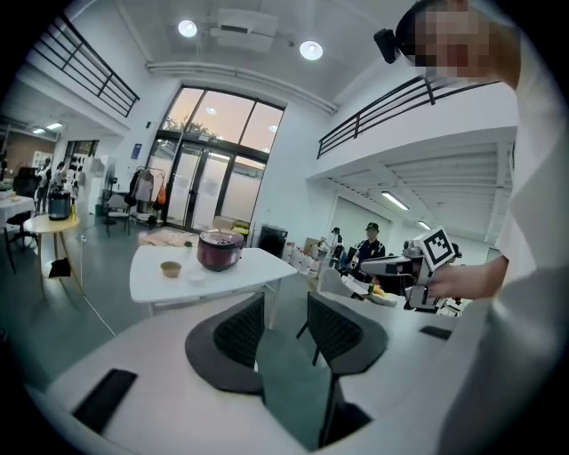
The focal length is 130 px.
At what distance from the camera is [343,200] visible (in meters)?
4.167

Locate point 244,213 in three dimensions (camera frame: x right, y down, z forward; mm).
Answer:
(-1127, -377, 3627)

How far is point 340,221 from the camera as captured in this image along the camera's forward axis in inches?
166.89

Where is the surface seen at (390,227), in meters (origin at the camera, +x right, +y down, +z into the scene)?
(4.648, -0.009, 5.047)

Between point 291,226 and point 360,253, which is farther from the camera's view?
point 291,226

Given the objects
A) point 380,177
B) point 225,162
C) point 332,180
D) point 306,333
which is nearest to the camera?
point 306,333

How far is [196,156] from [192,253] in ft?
11.214

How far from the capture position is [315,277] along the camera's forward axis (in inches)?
123.09

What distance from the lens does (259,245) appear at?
2.834 metres

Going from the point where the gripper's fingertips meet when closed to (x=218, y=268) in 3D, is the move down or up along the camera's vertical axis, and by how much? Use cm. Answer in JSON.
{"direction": "down", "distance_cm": 19.7}

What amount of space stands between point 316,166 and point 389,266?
138.63 inches

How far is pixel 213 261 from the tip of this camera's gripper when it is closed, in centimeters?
73.9

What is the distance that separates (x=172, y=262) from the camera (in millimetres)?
593

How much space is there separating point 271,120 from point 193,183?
2880 millimetres

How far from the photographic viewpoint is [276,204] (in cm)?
353.3

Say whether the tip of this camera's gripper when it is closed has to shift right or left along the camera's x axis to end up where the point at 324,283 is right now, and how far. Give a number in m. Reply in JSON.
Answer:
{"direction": "right", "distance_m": 0.369}

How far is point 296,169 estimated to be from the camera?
351.2 cm

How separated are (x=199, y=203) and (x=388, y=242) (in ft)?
23.493

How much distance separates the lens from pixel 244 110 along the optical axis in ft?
10.143

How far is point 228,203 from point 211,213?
56.4cm

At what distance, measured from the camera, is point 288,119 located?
10.550ft

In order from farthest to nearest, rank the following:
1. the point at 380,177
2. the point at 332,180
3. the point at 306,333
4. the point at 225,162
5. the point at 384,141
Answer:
1. the point at 332,180
2. the point at 225,162
3. the point at 380,177
4. the point at 384,141
5. the point at 306,333

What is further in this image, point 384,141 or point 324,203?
point 324,203

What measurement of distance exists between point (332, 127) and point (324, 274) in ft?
13.090

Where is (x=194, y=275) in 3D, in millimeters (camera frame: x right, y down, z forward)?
(-468, 251, 590)

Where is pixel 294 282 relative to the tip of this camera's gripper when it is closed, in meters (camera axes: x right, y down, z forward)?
(0.170, 1.012, 2.373)

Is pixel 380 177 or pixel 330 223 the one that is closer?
pixel 380 177
